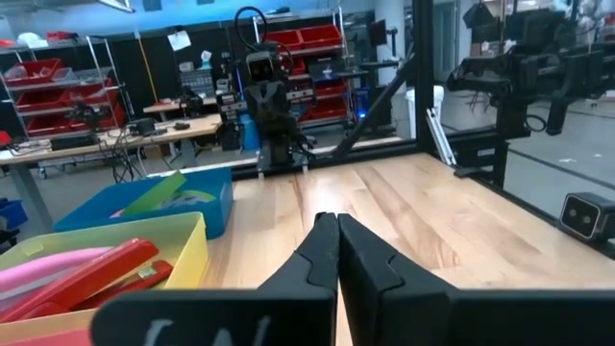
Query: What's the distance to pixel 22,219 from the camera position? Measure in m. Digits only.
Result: 2.609
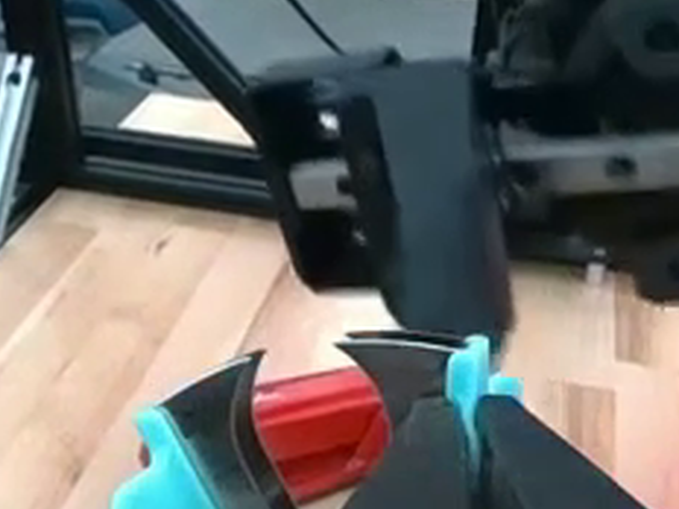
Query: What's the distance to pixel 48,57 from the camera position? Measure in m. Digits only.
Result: 0.686
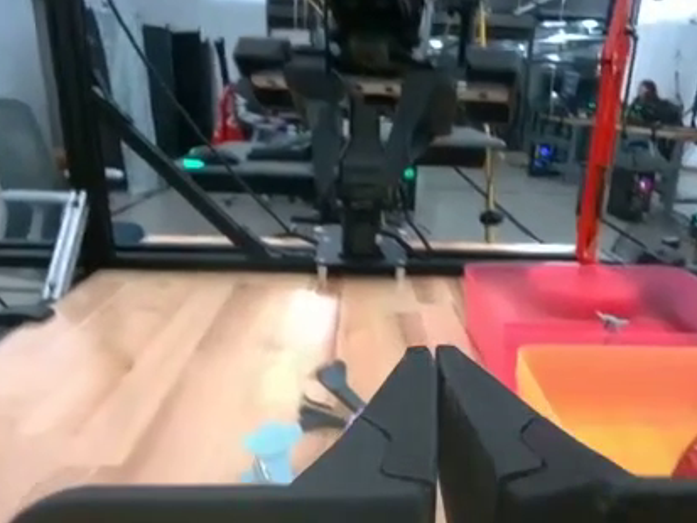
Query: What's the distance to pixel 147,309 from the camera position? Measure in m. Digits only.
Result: 0.633
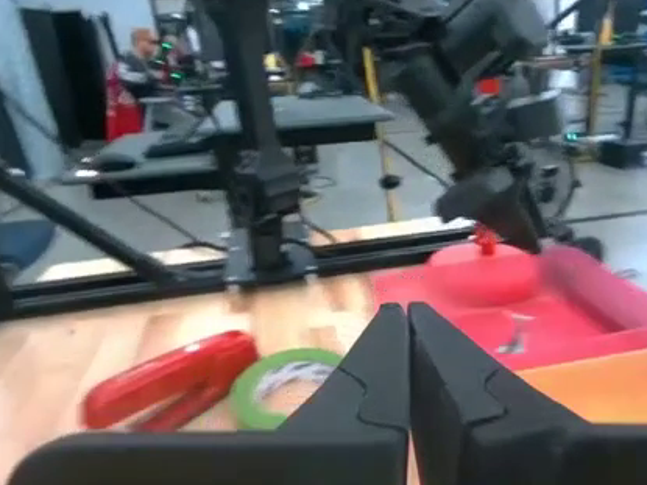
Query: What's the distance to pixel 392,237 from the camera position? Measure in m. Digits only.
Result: 0.799
